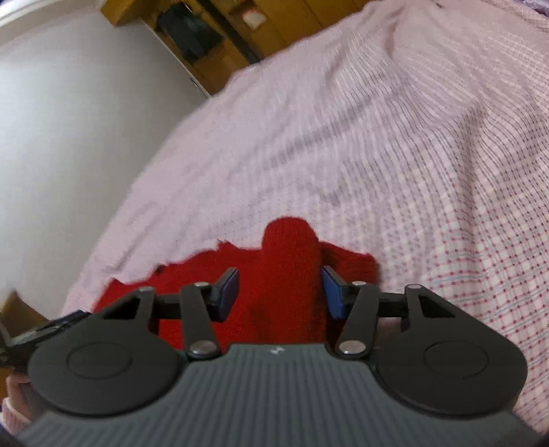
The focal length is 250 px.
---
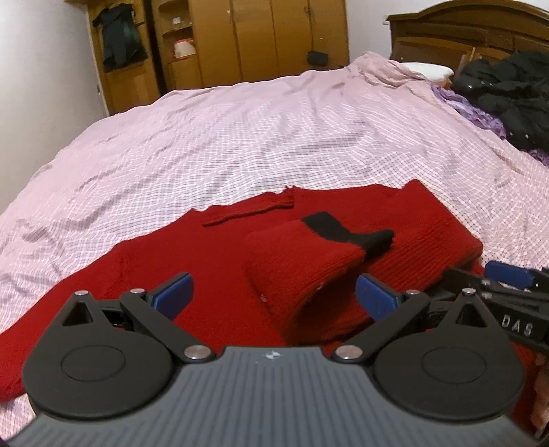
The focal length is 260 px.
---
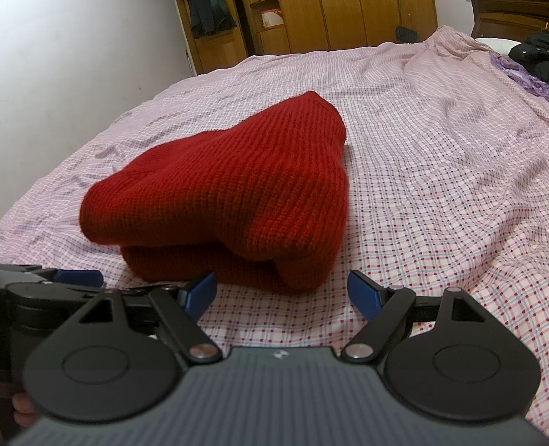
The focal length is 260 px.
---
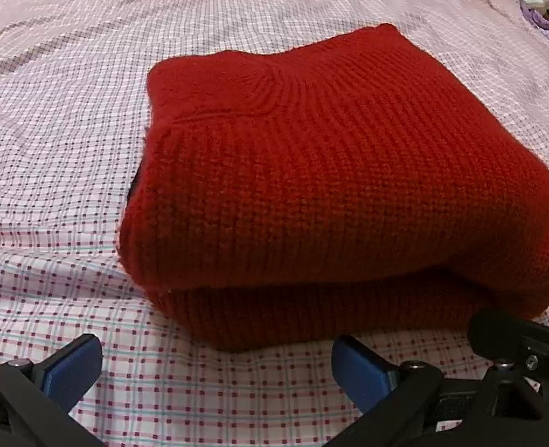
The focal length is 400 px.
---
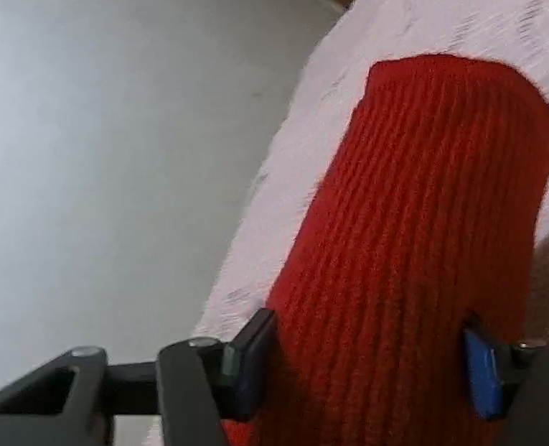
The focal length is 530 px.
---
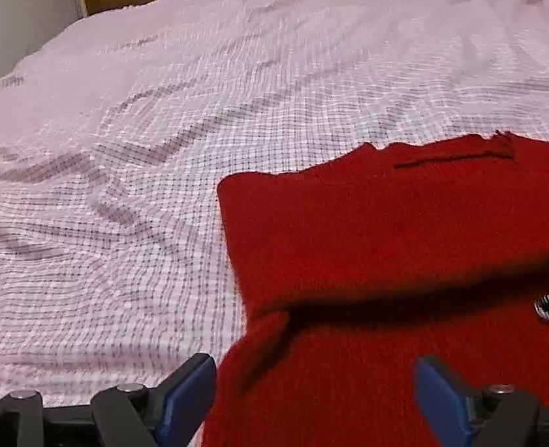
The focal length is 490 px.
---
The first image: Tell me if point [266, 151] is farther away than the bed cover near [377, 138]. Yes.
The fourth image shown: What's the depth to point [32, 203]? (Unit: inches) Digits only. 9.1
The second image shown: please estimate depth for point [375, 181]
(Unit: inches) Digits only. 15.1
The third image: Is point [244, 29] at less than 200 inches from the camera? Yes.
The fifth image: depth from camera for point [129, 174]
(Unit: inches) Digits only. 92.4
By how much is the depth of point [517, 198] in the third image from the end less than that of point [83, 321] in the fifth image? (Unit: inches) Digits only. 73.1
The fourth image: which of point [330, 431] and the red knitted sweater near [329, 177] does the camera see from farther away point [330, 431]
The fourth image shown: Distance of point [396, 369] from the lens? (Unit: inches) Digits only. 4.0
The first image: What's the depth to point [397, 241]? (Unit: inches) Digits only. 6.3
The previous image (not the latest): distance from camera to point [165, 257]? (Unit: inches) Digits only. 89.1
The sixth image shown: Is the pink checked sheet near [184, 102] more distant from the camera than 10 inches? Yes.
